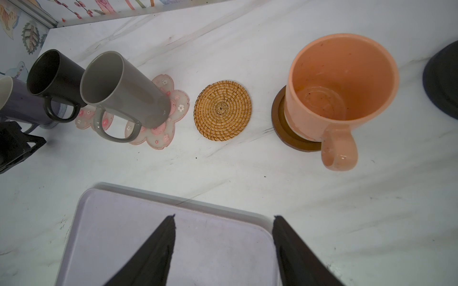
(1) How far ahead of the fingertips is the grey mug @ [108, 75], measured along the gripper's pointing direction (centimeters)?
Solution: 20.6 cm
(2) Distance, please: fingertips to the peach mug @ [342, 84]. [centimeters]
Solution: 22.1 cm
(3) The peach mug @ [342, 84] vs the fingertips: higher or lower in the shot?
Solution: higher
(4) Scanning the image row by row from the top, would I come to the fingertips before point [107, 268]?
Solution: yes
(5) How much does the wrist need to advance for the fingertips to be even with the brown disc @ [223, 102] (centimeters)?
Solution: 22.2 cm
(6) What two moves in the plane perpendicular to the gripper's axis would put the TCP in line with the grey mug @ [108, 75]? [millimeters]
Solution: 186 mm to the left and 55 mm up
